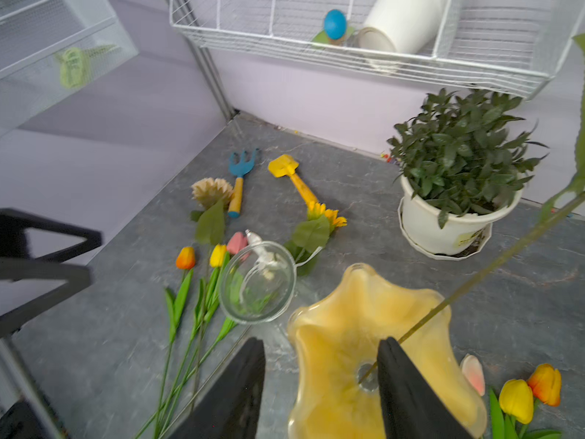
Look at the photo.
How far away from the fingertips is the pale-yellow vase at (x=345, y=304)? about 14.0 cm
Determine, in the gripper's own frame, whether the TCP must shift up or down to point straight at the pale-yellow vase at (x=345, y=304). down
